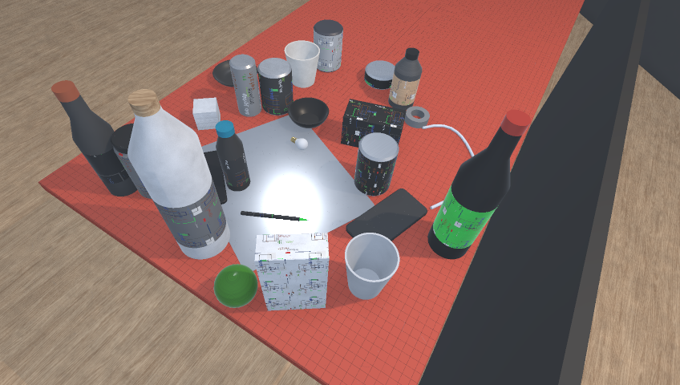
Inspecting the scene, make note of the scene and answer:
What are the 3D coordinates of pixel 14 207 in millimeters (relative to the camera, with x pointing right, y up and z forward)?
(-1413, -64, 1613)

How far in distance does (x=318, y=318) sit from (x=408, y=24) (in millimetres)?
963

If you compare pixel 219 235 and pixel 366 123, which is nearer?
pixel 219 235

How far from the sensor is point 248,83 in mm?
792

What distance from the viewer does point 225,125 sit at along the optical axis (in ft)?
2.067

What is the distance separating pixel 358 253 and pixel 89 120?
1.572 feet

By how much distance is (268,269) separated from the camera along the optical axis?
0.477 meters

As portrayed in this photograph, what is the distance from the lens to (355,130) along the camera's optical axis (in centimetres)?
79.0

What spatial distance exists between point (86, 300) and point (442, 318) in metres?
1.377

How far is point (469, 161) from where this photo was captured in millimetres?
536

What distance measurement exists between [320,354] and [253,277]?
0.505 ft

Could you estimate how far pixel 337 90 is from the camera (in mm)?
948

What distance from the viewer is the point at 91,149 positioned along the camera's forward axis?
24.03 inches

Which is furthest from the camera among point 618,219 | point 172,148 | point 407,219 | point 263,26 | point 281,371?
point 263,26

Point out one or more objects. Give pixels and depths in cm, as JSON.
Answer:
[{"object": "box", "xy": [370, 121], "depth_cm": 76.5}, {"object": "ball", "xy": [236, 285], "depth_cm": 55.2}, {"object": "bowl", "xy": [308, 112], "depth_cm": 88.1}, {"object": "cup", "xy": [302, 66], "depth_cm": 88.7}]

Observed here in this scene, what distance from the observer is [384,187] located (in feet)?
2.393

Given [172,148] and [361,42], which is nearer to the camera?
[172,148]

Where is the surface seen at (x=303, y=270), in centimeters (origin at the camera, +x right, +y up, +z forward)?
(-4.8, -10.3, 48.8)
